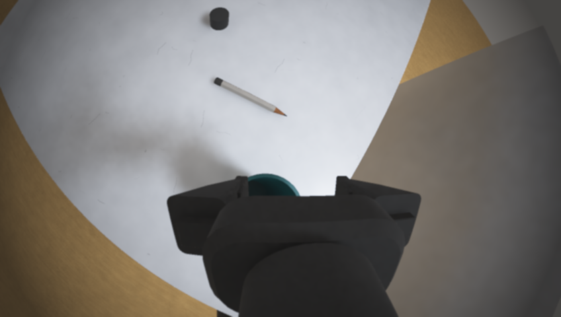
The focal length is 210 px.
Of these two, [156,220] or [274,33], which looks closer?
[156,220]

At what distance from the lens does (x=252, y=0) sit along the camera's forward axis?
28.1 cm

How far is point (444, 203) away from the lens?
428 mm

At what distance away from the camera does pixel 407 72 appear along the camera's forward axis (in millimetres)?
1407

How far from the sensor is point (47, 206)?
2.425 feet

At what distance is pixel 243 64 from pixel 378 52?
25.4 centimetres

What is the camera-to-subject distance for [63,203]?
0.78 m

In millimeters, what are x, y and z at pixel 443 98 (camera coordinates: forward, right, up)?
(637, 637, 234)

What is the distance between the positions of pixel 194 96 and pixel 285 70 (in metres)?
0.13

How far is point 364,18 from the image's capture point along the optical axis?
33.5 centimetres

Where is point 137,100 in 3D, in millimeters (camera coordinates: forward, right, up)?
(237, -195, 80)

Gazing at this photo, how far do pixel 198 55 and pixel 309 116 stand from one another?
0.593ft

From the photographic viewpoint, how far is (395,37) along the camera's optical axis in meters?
0.35

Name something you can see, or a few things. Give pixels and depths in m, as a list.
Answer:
- cap [219, 18]: 0.244 m
- pencil [247, 96]: 0.266 m

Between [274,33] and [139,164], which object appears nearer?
[139,164]

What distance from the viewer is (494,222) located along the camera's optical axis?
0.27m

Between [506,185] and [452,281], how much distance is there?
0.24 meters
